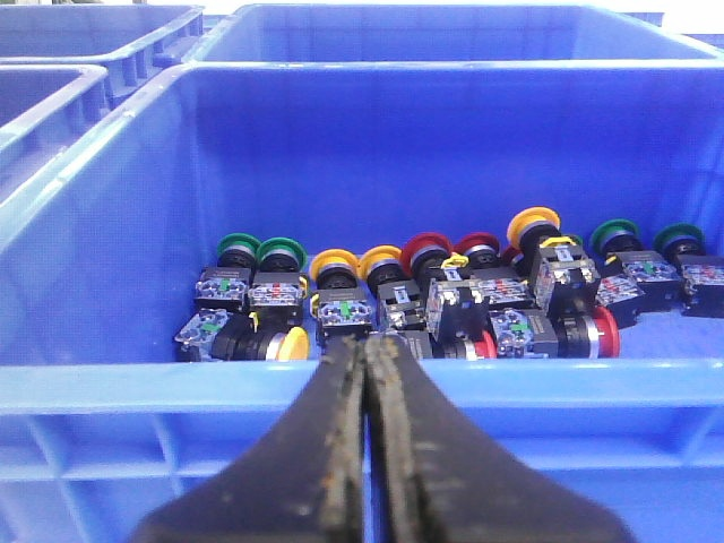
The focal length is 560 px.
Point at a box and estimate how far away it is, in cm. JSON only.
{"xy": [287, 33], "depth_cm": 66.8}
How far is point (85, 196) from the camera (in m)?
0.241
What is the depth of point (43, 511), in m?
0.162
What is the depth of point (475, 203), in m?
0.445
